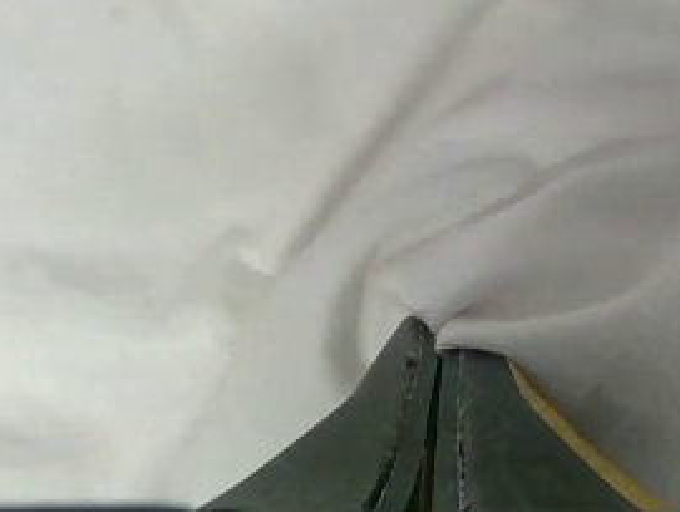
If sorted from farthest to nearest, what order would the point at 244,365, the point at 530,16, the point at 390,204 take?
the point at 244,365
the point at 390,204
the point at 530,16

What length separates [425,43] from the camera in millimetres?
166

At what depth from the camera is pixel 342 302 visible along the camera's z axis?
19.5 centimetres

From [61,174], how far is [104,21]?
0.118ft

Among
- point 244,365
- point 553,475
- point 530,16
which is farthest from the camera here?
point 244,365

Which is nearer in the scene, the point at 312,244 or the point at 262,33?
the point at 262,33

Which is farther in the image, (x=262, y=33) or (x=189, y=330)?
(x=189, y=330)

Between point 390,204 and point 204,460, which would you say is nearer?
point 390,204

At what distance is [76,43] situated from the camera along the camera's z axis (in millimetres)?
185

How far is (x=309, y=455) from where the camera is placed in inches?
3.64

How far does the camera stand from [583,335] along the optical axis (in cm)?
16.6

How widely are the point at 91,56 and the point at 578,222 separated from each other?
93mm

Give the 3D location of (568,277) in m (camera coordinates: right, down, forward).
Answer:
(0.039, 0.004, 0.168)

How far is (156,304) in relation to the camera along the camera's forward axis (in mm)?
215

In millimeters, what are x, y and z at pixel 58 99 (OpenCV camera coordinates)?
(-52, -30, 193)

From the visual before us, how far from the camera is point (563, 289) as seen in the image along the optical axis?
168mm

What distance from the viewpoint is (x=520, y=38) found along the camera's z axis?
6.28 inches

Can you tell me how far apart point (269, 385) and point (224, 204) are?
42mm

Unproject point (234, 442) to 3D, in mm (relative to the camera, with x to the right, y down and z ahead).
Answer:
(-23, 41, 228)

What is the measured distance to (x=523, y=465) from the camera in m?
0.09

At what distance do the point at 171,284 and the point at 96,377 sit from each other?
0.04 meters

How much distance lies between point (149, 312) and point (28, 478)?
0.227 ft

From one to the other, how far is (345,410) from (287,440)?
11.9cm
